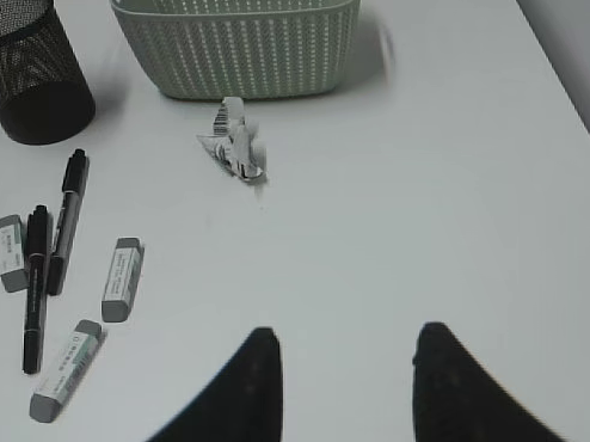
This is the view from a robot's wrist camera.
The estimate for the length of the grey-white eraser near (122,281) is 6 centimetres.
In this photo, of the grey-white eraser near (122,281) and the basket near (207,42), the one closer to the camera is the grey-white eraser.
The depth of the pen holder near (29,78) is 43 centimetres.
